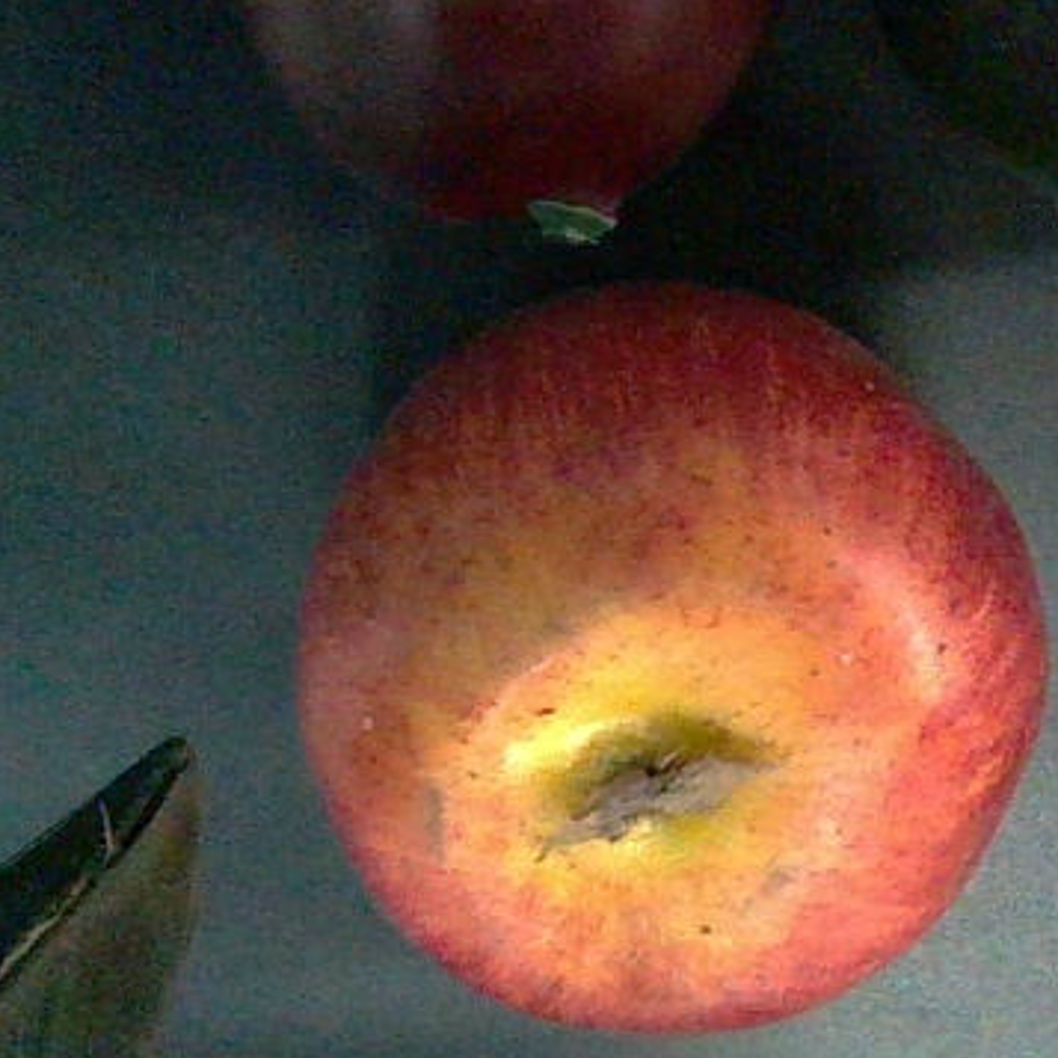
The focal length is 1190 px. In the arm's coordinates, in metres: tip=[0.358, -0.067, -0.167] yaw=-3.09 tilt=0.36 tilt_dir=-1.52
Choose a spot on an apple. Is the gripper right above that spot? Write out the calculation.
Apple: pixel (674, 662)
Going straight down, the gripper lands at: (680, 778)
Offset right in the picture ≈ 0.000 m
Offset up in the picture ≈ 0.011 m
Picture right, in the arm's axes = (cos(yaw), sin(yaw)) = (cos(-3.09), sin(-3.09)) = (-0.999, -0.052)
Picture up, in the arm's axes = (-sin(yaw), cos(yaw)) = (0.052, -0.999)
Move = offset right × picture right + offset up × picture up = 0.000 × (-0.999, -0.052) + 0.011 × (0.052, -0.999) = (0.001, -0.011) m
Goal = tip + move = (0.358, -0.067) + (0.001, -0.011) = (0.359, -0.078) m
Length of the move = √(0.001² + (-0.011)²) = 0.011 m
Lined up (within 0.02 m)? 0.011 < 0.02, so yes
